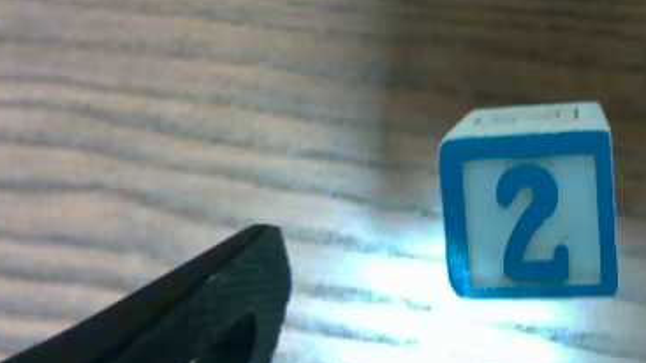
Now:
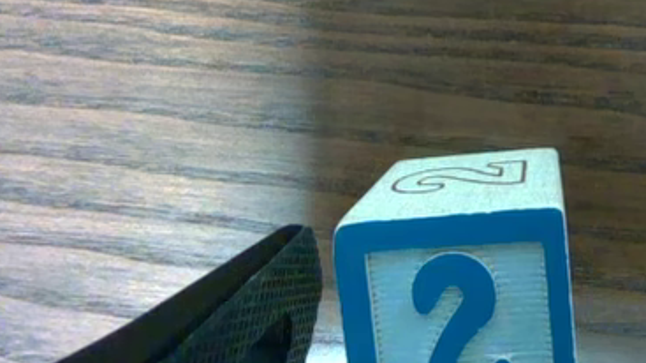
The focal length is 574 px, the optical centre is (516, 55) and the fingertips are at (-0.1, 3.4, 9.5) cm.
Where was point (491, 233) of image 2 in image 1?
[556, 149]
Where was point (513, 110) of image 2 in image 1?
[566, 73]
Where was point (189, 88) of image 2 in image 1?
[308, 50]
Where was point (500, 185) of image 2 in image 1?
[560, 119]
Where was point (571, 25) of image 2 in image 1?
[614, 6]
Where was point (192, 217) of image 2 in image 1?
[307, 153]
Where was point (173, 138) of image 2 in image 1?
[295, 89]
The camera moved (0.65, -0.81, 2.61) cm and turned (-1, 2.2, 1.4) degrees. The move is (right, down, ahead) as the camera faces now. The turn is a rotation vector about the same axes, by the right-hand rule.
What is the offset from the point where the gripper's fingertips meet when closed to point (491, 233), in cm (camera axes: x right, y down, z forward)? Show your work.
Same point in image 1: (556, 149)
Lens distortion: small
Corrected for the turn = (556, 149) rotated by (1, -2.2, -1.4) degrees = (536, 138)
Disparity in y = 138 − 233 = -95 px
Pixels from centre = 138 − 55 = 83 px
Depth = (focal length × move down − pixels from centre × move ahead) ÷ disparity = (574 × (-0.81) − 83 × 2.61) ÷ (-95) = (-464.94 − 216.63) ÷ (-95) = -681.57 ÷ (-95) = 7.2 cm
Right of the camera = (x − centre x) × depth ÷ focal length = (491 − 516) × 7.2 ÷ 574 = -0.3 cm
Down from the camera = (y − centre y) × depth ÷ focal length = (233 − 55) × 7.2 ÷ 574 = 2.2 cm
From the fingertips = (right, down, depth) − fingertips = (-0.3, 2.2, 7.2) − (-0.1, 3.4, 9.5) = (-0.2, -1.2, -2.3) cm
Between the fingers? no
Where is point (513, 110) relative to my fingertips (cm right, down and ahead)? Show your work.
Same point in image 1: (566, 73)
Lens distortion: small
Corrected for the turn = (566, 73) rotated by (1, -2.2, -1.4) degrees = (544, 62)
Disparity in y = 62 − 110 = -48 px
Pixels from centre = 62 − 55 = 7 px
Depth = (focal length × move down − pixels from centre × move ahead) ÷ disparity = (574 × (-0.81) − 7 × 2.61) ÷ (-48) = (-464.94 − 18.27) ÷ (-48) = -483.21 ÷ (-48) = 10.1 cm
Right of the camera = (x − centre x) × depth ÷ focal length = (513 − 516) × 10.1 ÷ 574 = -0.1 cm
Down from the camera = (y − centre y) × depth ÷ focal length = (110 − 55) × 10.1 ÷ 574 = 1.0 cm
From the fingertips = (right, down, depth) − fingertips = (-0.1, 1.0, 10.1) − (-0.1, 3.4, 9.5) = (0.0, -2.4, 0.6) cm
Between the fingers? no
